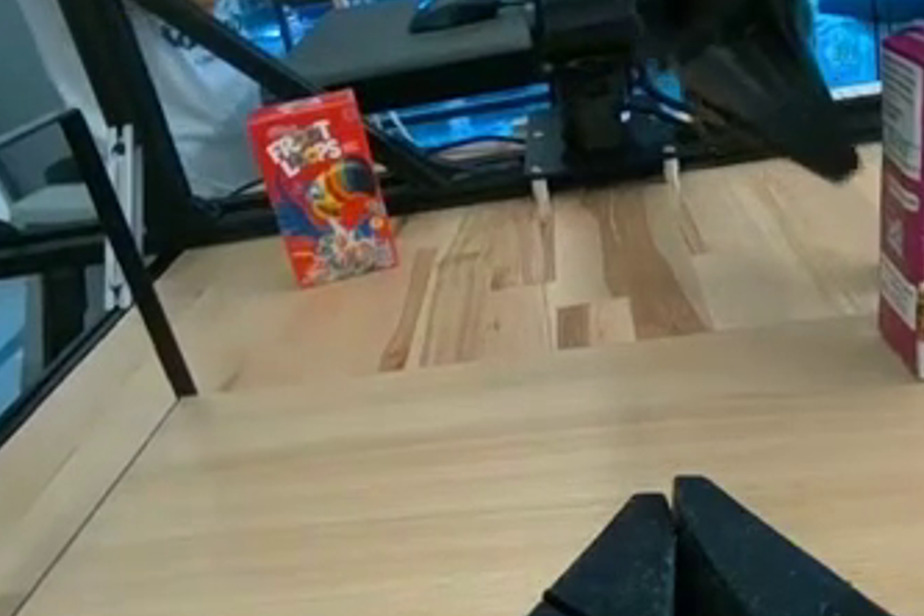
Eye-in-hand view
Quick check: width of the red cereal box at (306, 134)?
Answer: about 71 millimetres
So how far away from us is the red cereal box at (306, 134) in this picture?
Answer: about 600 millimetres
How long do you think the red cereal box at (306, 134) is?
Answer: about 122 millimetres
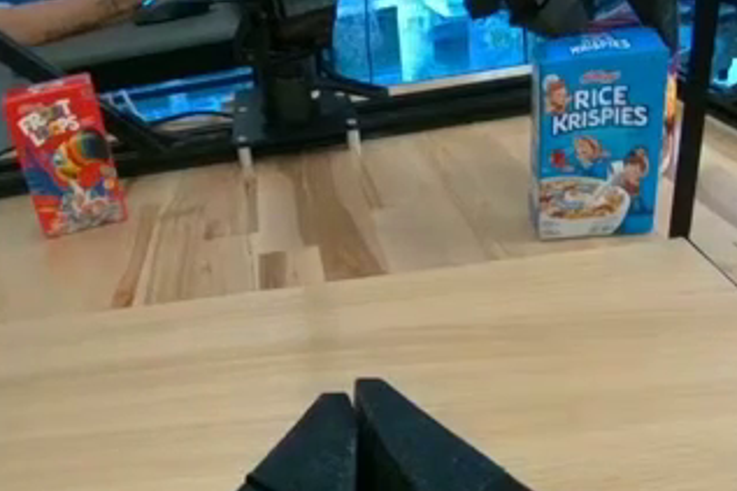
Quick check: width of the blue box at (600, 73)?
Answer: about 78 millimetres
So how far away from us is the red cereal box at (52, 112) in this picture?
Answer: about 608 millimetres
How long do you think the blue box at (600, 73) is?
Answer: about 127 millimetres
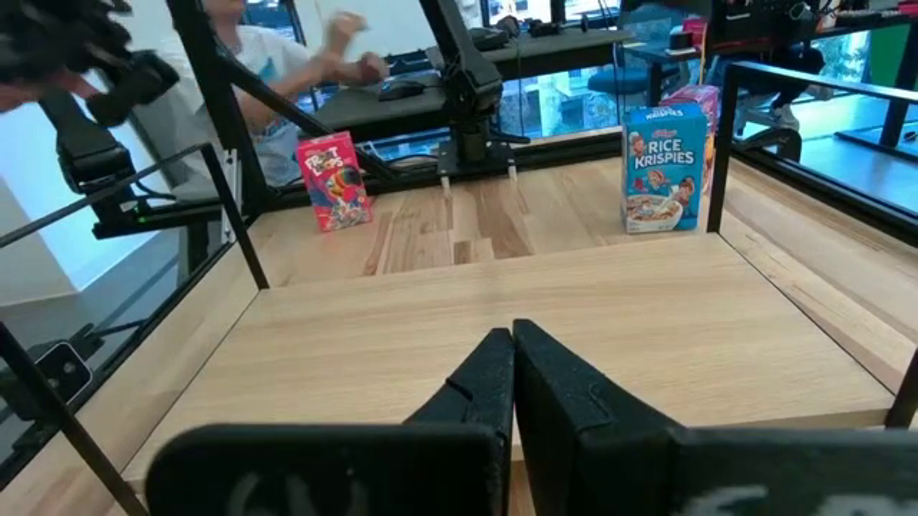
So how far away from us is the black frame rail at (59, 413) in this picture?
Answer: about 245 millimetres
